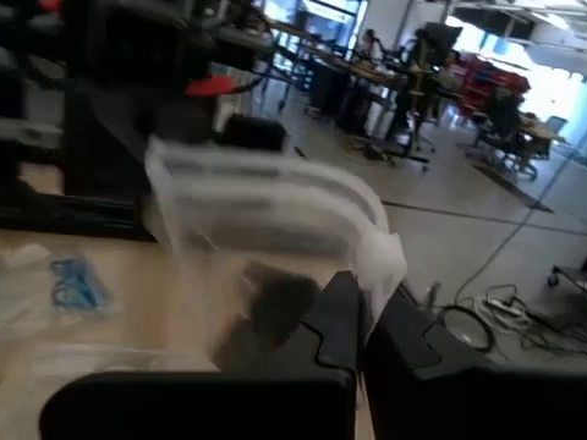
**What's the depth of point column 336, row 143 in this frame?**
About 431.4 cm.

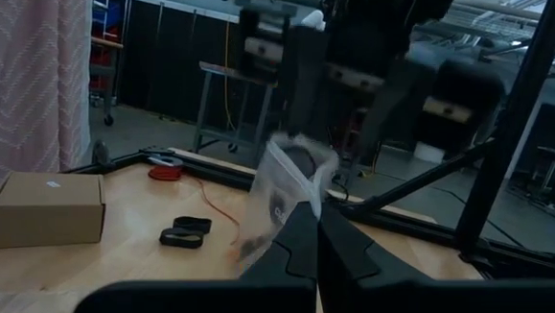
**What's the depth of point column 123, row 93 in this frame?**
About 488.6 cm.

